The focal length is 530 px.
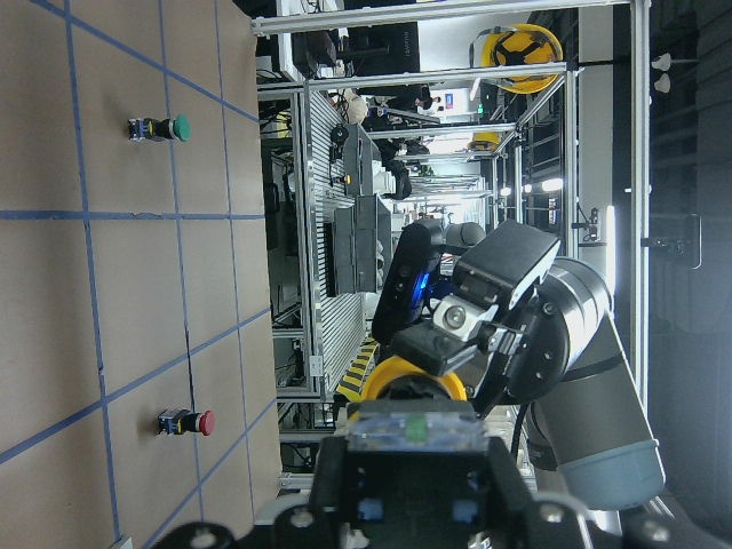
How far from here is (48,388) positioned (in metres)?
0.588

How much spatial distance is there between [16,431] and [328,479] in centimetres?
55.1

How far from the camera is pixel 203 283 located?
3.255 feet

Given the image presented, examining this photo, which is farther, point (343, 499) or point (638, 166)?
point (638, 166)

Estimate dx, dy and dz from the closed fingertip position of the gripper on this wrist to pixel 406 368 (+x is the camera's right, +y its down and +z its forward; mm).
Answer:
(1, -24, 34)

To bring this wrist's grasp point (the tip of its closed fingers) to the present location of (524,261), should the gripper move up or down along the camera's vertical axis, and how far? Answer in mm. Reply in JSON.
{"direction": "up", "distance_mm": 64}

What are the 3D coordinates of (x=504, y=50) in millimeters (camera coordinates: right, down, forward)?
(569, -947, 2222)

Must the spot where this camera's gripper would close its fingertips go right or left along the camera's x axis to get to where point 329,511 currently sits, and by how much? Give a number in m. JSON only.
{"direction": "left", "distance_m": 0.021}

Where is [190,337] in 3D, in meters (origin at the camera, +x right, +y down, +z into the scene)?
(-0.314, 0.108, 0.932)

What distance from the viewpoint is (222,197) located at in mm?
1091

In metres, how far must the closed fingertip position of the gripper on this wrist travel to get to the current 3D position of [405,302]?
0.182

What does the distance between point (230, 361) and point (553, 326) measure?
3.034 feet

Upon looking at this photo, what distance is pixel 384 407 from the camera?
6.22 inches

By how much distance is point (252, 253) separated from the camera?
4.141 ft

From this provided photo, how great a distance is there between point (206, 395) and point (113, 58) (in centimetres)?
58.4

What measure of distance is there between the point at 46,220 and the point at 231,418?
628 mm

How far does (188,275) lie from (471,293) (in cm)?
80.7

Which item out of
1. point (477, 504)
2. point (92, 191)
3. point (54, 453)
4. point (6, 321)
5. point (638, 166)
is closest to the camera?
point (477, 504)

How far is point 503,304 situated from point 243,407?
105.8 centimetres

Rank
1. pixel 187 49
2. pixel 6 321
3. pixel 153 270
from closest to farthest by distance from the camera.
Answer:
pixel 6 321, pixel 153 270, pixel 187 49

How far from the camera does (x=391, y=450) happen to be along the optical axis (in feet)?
0.440

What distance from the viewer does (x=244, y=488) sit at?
1.163 m

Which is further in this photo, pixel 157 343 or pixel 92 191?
pixel 157 343

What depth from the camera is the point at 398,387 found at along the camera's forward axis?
7.21 inches

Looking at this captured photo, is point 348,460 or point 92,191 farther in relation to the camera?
point 92,191

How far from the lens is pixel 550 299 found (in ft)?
0.924

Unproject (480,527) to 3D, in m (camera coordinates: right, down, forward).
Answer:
(0.027, 0.061, 0.129)
